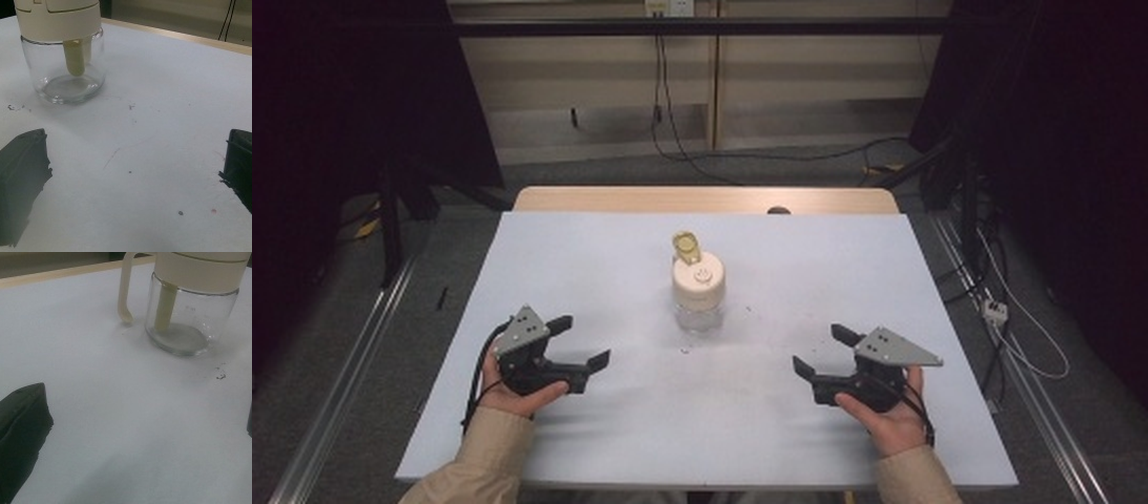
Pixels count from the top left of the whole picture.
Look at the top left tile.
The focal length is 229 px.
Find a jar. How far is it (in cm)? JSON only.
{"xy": [64, 58], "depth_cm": 21.7}
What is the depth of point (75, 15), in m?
0.198
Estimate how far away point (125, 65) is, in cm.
32.5
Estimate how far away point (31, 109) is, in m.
0.246
